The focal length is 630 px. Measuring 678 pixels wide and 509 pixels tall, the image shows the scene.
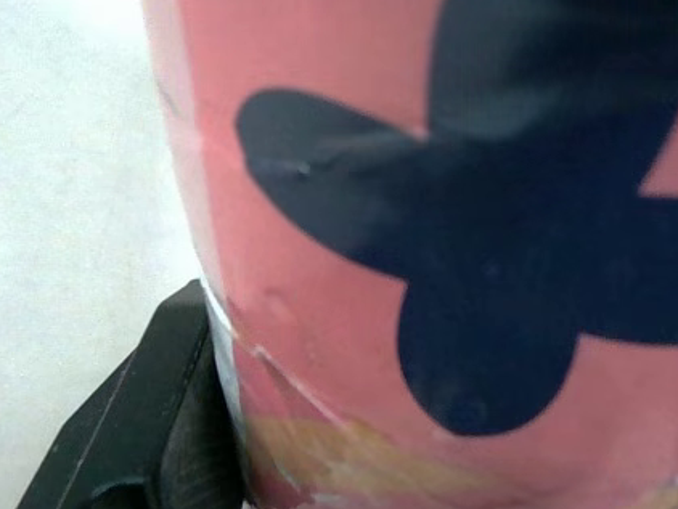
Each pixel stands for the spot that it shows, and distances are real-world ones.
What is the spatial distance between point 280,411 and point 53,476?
22 millimetres

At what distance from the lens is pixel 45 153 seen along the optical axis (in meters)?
0.149

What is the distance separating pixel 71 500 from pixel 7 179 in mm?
105

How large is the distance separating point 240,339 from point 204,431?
1.5cm

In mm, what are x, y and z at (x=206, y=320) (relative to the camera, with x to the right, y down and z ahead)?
(-15, 7, 73)

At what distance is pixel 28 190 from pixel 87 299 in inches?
1.26

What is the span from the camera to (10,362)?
0.402 feet

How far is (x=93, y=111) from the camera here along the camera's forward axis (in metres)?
0.157

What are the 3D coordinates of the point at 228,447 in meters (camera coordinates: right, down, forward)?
(-0.012, 0.022, 0.074)

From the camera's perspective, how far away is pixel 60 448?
0.064 metres

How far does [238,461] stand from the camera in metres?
0.075

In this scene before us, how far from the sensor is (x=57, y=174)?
0.481 feet

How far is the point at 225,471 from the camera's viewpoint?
7.4cm

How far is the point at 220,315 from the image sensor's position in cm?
6.2

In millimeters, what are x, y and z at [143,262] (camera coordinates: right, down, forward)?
(-40, 2, 136)

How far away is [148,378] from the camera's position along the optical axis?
2.68 inches
